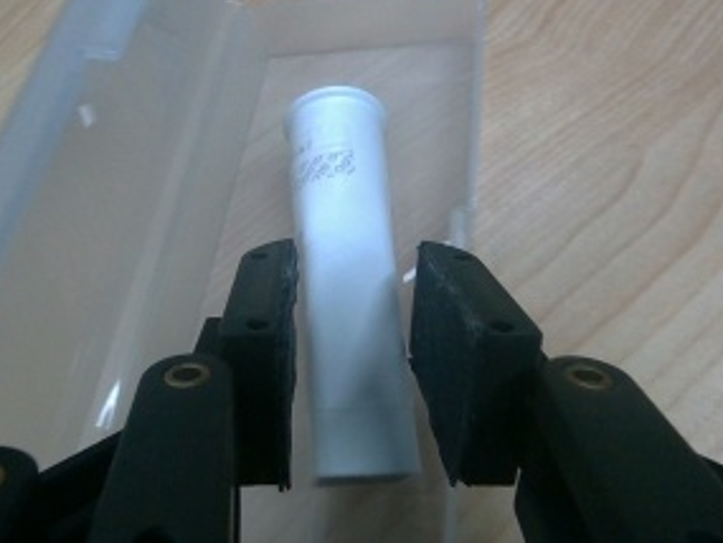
Q1. Which of these is closer to the viewer: the surface at (632, 168) or the white tube near (346, 282)?
A1. The white tube near (346, 282)

Q2. Looking at this photo, what's the depth of the surface at (331, 82)? Answer in inches.
A2. About 6.7 inches

Q3. What distance separates the surface at (204, 417) from the camera? Answer in inches.
A3. About 2.5 inches

Q4. From this vantage point, how far off is the surface at (473, 506)? Answer in inches.
A4. About 4.5 inches

